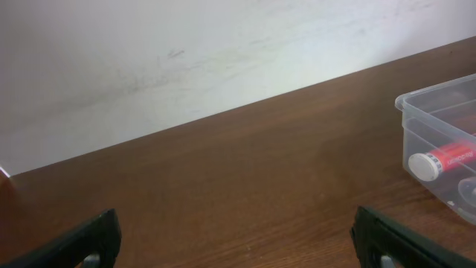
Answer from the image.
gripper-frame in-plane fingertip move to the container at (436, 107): right by 9.4 inches; down by 1.0 inches
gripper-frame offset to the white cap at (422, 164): right by 8.2 inches; down by 3.1 inches; forward by 6.3 inches
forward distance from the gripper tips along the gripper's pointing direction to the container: 8.0 inches
